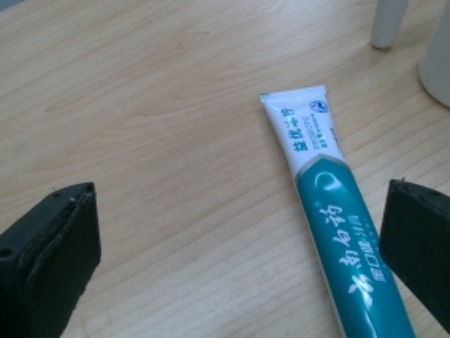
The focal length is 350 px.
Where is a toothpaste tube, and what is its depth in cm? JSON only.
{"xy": [376, 326], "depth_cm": 15.1}
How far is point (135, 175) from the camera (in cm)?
24.5
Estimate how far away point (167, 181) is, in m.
0.238
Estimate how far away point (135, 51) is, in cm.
30.7
